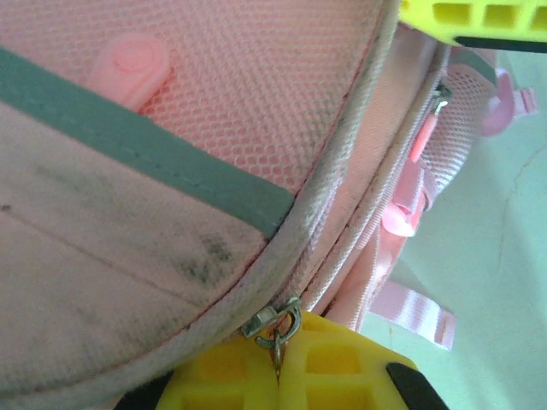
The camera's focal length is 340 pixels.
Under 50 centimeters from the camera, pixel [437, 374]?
Yes.

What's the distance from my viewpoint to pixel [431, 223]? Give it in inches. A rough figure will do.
Around 10 inches.

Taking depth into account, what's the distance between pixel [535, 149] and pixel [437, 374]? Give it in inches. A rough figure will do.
Around 9 inches.

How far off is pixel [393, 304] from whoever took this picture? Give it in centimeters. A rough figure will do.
Around 23 centimeters.

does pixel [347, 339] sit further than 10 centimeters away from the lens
No.

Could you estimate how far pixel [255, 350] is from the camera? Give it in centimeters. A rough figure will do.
Around 7 centimeters.

